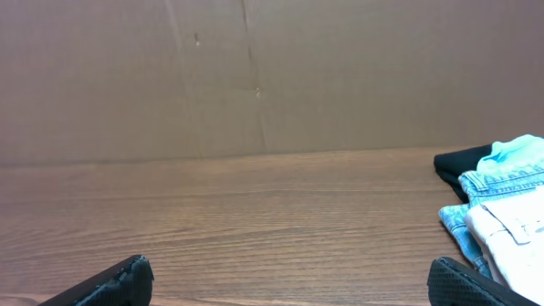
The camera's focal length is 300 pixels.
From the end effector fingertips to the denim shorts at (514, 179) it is 389 millimeters.
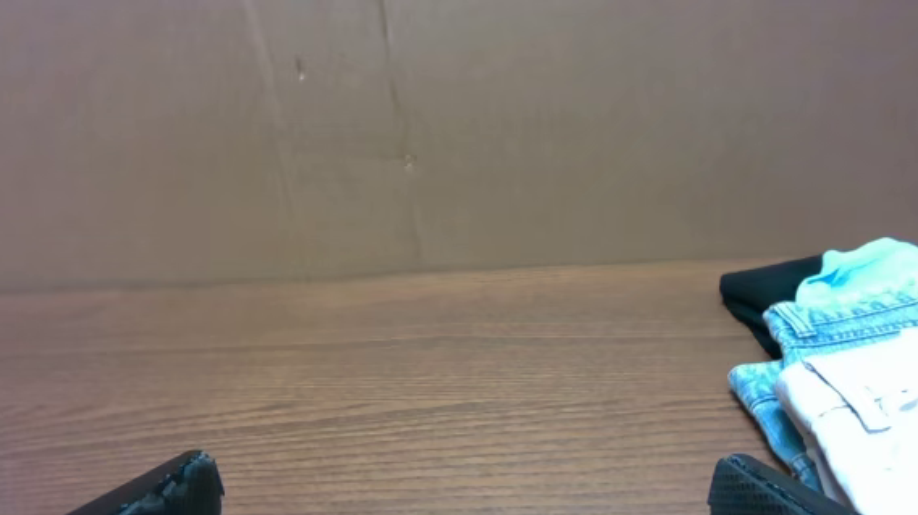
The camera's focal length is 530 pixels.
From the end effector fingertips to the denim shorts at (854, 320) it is 384 millimeters.
